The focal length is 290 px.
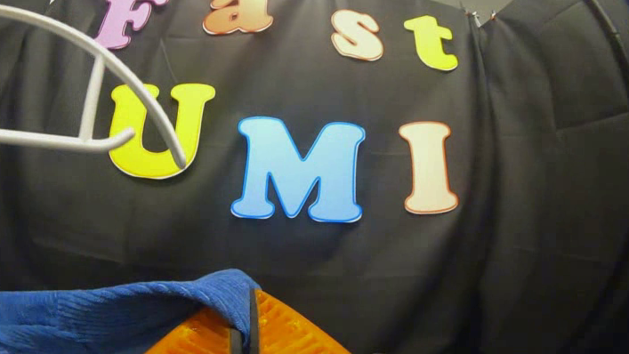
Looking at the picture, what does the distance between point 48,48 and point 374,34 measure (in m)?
1.101

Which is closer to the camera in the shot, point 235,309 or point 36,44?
point 235,309

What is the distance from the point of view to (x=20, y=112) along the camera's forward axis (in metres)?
0.485

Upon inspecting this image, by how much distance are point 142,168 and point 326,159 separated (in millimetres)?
471

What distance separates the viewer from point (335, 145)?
2.407 ft

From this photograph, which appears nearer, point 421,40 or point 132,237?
point 132,237

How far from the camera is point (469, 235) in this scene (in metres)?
0.748

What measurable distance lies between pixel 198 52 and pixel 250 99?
228 mm

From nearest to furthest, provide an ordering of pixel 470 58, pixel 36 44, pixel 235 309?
pixel 235 309 → pixel 36 44 → pixel 470 58

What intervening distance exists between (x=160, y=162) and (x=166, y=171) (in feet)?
0.103

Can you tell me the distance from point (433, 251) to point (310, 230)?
0.367 meters

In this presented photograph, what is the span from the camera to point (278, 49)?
2.401 feet

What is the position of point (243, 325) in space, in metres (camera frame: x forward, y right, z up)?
(0.103, -0.026, -0.072)

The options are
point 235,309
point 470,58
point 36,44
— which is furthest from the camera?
point 470,58

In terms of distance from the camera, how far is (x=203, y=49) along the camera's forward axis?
2.247 feet

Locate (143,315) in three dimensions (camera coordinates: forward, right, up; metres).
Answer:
(0.121, -0.089, -0.091)

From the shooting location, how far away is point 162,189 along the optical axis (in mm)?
627

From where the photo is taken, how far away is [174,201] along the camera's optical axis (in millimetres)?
632

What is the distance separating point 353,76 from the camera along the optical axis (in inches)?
30.36

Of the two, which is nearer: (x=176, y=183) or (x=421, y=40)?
(x=176, y=183)

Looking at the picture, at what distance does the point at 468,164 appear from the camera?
31.11 inches

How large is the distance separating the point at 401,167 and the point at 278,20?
1.984 feet

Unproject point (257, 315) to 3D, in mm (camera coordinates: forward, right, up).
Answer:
(115, -22, -72)
